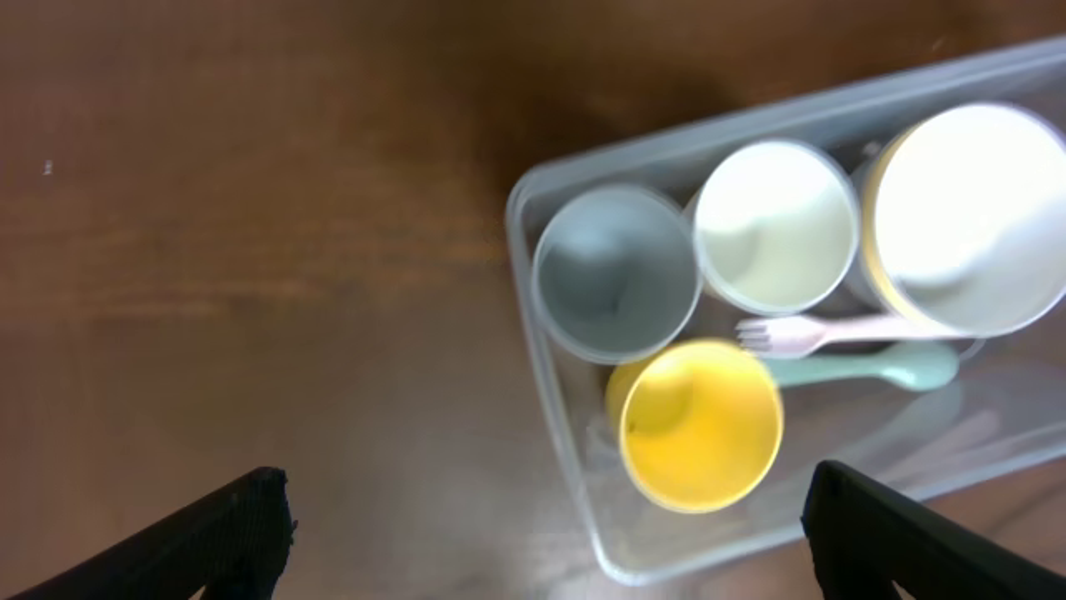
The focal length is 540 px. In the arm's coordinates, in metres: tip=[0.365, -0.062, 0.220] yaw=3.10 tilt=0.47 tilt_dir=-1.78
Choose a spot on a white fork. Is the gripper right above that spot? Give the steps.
White fork: pixel (787, 335)
Going straight down, the gripper lands at: (502, 357)
Error right in the picture ≈ 0.176 m
Error up in the picture ≈ 0.015 m
Picture right, in the arm's axes = (cos(yaw), sin(yaw)) = (cos(3.10), sin(3.10)) = (-0.999, 0.042)
Picture up, in the arm's axes = (-sin(yaw), cos(yaw)) = (-0.042, -0.999)
Move = error right × picture right + error up × picture up = 0.176 × (-0.999, 0.042) + 0.015 × (-0.042, -0.999) = (-0.176, -0.008) m
New position = tip + move = (0.365, -0.062) + (-0.176, -0.008) = (0.189, -0.070) m
Length of the move = √((-0.176)² + (-0.008)²) = 0.176 m
Lined up (within 0.02 m)? 0.176 ≥ 0.02, so no
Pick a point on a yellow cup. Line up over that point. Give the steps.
Yellow cup: pixel (693, 399)
Going straight down, the gripper lands at: (502, 357)
Error right in the picture ≈ 0.108 m
Error up in the picture ≈ -0.020 m
Picture right, in the arm's axes = (cos(yaw), sin(yaw)) = (cos(3.10), sin(3.10)) = (-0.999, 0.042)
Picture up, in the arm's axes = (-sin(yaw), cos(yaw)) = (-0.042, -0.999)
Move = error right × picture right + error up × picture up = 0.108 × (-0.999, 0.042) + (-0.020) × (-0.042, -0.999) = (-0.107, 0.025) m
New position = tip + move = (0.365, -0.062) + (-0.107, 0.025) = (0.258, -0.037) m
Length of the move = √((-0.107)² + 0.025²) = 0.110 m
Lined up before the move (within 0.02 m)? 0.110 ≥ 0.02, so no
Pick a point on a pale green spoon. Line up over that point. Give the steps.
Pale green spoon: pixel (916, 365)
Going straight down, the gripper lands at: (502, 357)
Error right in the picture ≈ 0.262 m
Error up in the picture ≈ -0.003 m
Picture right, in the arm's axes = (cos(yaw), sin(yaw)) = (cos(3.10), sin(3.10)) = (-0.999, 0.042)
Picture up, in the arm's axes = (-sin(yaw), cos(yaw)) = (-0.042, -0.999)
Move = error right × picture right + error up × picture up = 0.262 × (-0.999, 0.042) + (-0.003) × (-0.042, -0.999) = (-0.262, 0.014) m
New position = tip + move = (0.365, -0.062) + (-0.262, 0.014) = (0.103, -0.048) m
Length of the move = √((-0.262)² + 0.014²) = 0.262 m
Lined up before the move (within 0.02 m)? 0.262 ≥ 0.02, so no
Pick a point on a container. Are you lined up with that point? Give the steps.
Container: pixel (938, 440)
Going straight down, the gripper lands at: (502, 357)
Error right in the picture ≈ 0.285 m
Error up in the picture ≈ -0.053 m
Picture right, in the arm's axes = (cos(yaw), sin(yaw)) = (cos(3.10), sin(3.10)) = (-0.999, 0.042)
Picture up, in the arm's axes = (-sin(yaw), cos(yaw)) = (-0.042, -0.999)
Move = error right × picture right + error up × picture up = 0.285 × (-0.999, 0.042) + (-0.053) × (-0.042, -0.999) = (-0.282, 0.065) m
New position = tip + move = (0.365, -0.062) + (-0.282, 0.065) = (0.083, 0.003) m
Length of the move = √((-0.282)² + 0.065²) = 0.289 m
Lined up (within 0.02 m)? 0.289 ≥ 0.02, so no
